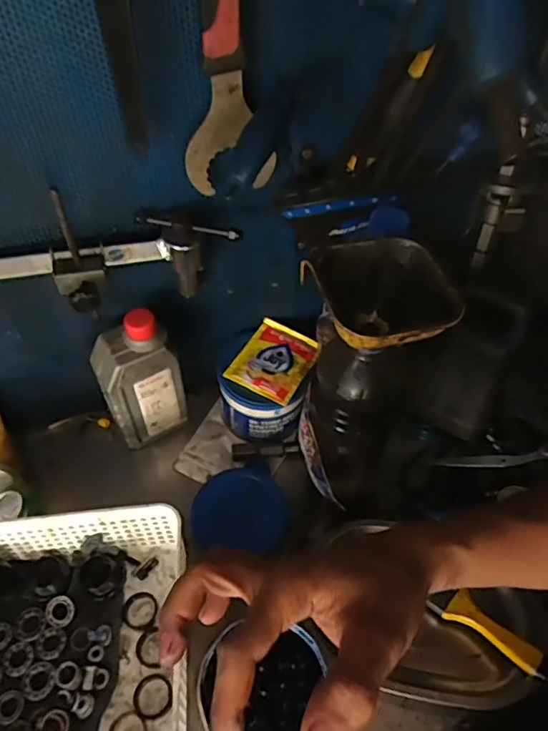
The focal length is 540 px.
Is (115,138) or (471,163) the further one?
(471,163)

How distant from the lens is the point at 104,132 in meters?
0.431

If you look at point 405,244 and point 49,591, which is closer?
point 405,244

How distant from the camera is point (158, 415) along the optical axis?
2.003 ft

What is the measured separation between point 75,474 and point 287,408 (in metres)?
0.266

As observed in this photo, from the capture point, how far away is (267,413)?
1.928ft

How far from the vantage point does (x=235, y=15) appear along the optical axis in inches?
14.43

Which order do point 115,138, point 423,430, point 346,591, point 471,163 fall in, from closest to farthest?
point 346,591, point 115,138, point 471,163, point 423,430

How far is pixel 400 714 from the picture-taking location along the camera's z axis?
479 mm

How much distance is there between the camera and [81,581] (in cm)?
52.9

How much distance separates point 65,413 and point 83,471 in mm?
81

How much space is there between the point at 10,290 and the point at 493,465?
0.525 m

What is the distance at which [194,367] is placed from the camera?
66.4cm

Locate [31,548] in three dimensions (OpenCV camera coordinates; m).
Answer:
(-0.241, 0.182, 0.535)

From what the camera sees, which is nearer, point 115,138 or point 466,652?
point 115,138

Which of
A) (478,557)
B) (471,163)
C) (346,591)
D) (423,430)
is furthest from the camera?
(423,430)

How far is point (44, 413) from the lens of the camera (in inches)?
25.97

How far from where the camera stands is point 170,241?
1.573 ft

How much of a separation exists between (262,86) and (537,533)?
1.230ft

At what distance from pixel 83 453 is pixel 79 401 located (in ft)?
0.218

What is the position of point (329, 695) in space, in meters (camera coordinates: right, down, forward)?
(0.025, 0.147, 0.240)

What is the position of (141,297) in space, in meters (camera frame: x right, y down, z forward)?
(-0.141, -0.072, 0.570)

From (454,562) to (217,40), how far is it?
37.9cm
